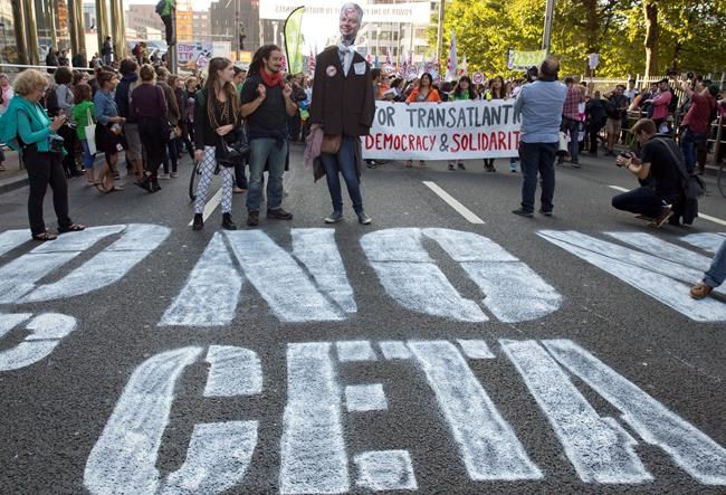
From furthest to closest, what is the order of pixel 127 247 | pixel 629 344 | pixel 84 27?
pixel 84 27
pixel 127 247
pixel 629 344

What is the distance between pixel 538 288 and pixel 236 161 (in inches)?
149

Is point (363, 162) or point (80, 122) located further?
point (363, 162)

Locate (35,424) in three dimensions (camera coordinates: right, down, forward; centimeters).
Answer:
(-156, 84, 330)

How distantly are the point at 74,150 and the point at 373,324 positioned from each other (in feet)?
31.8

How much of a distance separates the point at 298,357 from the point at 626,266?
3.67 m

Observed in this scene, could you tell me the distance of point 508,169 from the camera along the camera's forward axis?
14.3m

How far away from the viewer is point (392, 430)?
3242mm

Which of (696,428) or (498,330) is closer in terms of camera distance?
(696,428)

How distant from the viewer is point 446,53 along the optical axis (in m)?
75.6

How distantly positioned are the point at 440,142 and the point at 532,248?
7.29m

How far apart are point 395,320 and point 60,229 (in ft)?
15.3

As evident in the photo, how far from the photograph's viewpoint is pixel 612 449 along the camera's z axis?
10.2 ft

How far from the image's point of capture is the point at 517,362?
4.06 m

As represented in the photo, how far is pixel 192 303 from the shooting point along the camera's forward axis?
5.10 metres

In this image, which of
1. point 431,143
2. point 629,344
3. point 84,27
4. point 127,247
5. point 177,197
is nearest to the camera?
point 629,344

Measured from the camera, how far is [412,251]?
6758 mm

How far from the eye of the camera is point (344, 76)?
7.75 metres

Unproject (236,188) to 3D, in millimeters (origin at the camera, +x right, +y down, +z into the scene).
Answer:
(-1906, -890, 10438)

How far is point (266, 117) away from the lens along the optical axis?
7840mm

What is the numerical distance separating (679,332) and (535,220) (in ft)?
13.0

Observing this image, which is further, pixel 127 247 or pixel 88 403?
pixel 127 247

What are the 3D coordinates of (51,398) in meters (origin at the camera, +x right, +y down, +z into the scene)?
(-1.60, 0.78, 3.57)
